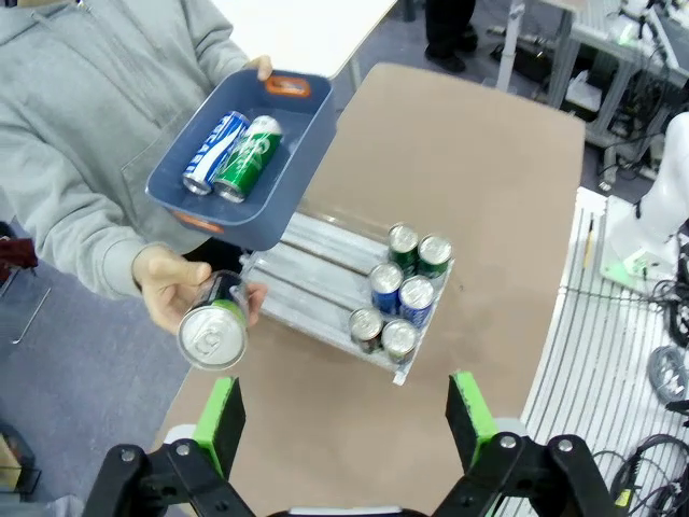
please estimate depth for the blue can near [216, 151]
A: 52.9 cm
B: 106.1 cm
A
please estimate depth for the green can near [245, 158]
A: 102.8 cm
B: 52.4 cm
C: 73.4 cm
B
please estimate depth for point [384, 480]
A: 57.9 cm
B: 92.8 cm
A
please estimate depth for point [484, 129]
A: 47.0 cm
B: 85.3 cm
B
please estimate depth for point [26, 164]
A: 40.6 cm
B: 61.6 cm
A
